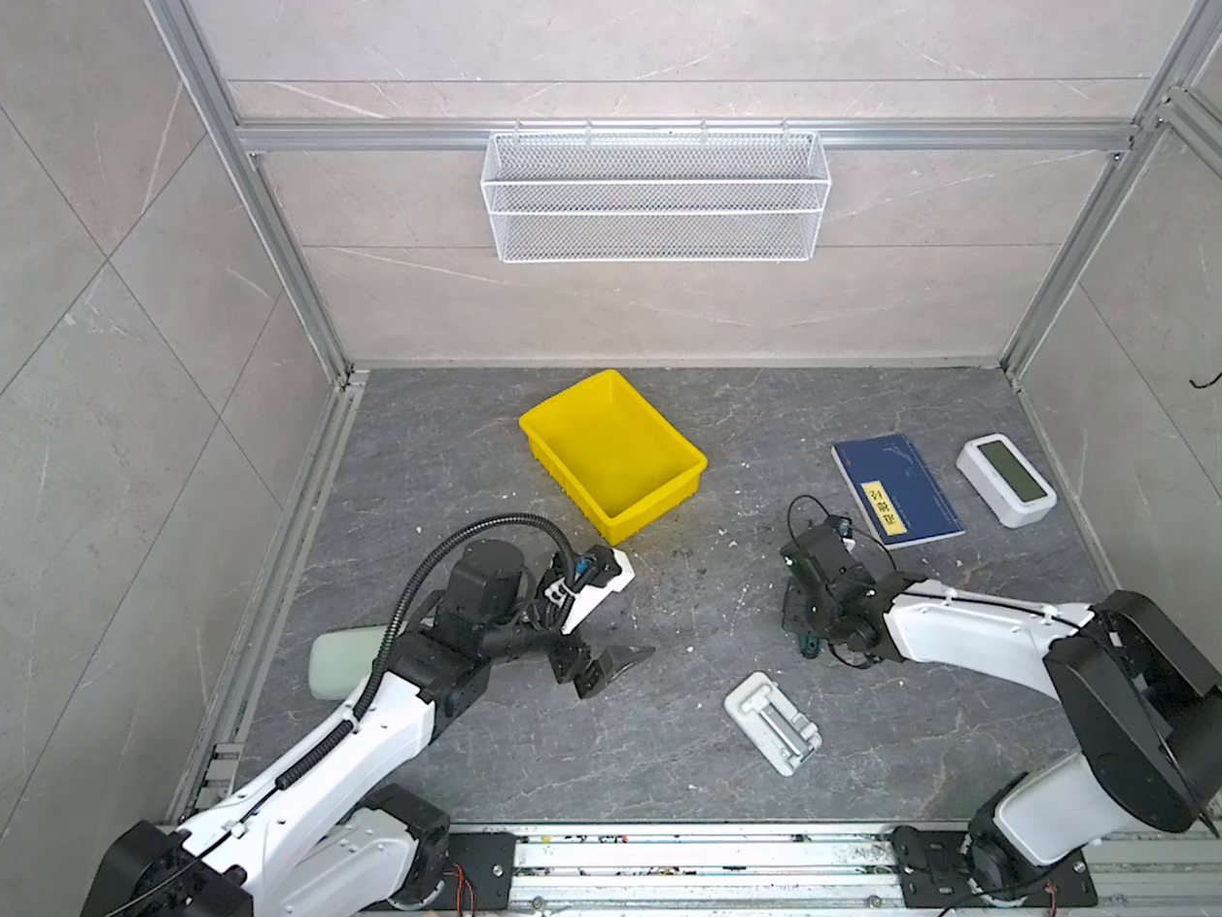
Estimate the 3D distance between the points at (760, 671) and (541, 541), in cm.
34.8
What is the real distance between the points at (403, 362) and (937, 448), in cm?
92.1
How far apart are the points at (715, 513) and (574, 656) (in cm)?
40.7
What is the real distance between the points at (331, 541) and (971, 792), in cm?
88.5
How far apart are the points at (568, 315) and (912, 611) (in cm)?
75.3
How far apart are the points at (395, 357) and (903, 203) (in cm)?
87.9
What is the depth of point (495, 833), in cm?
76.8
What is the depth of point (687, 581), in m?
0.972
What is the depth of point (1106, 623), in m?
0.506
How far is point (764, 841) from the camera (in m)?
0.781
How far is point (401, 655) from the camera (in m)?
0.600
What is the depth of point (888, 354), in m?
1.274
